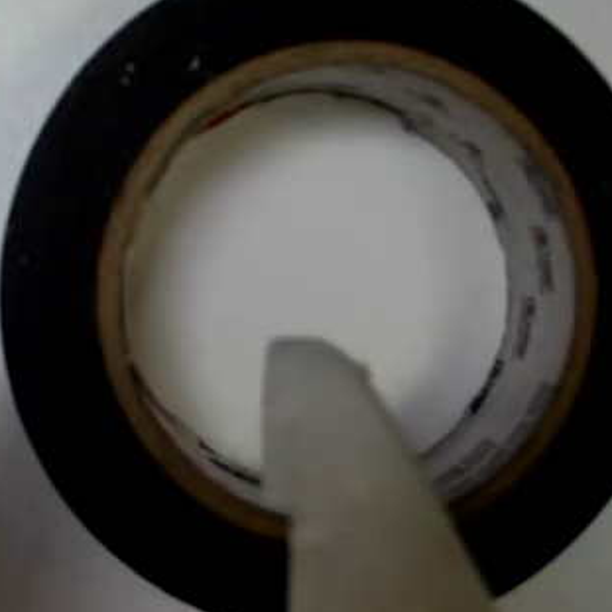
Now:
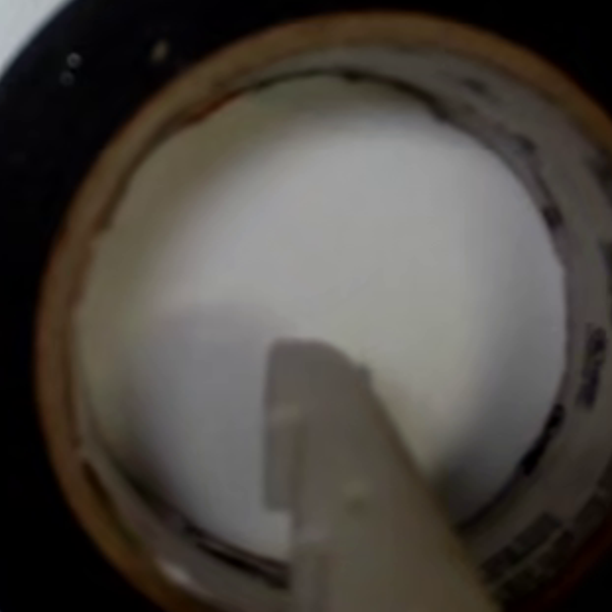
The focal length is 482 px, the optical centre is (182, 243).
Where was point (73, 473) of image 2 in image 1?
moved
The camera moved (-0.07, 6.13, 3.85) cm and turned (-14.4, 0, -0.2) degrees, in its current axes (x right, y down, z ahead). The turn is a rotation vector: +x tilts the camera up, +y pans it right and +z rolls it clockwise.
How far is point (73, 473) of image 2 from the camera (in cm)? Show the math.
Match in image 1: it moved, so can't triangulate
Depth by eye ≈ 9.3 cm
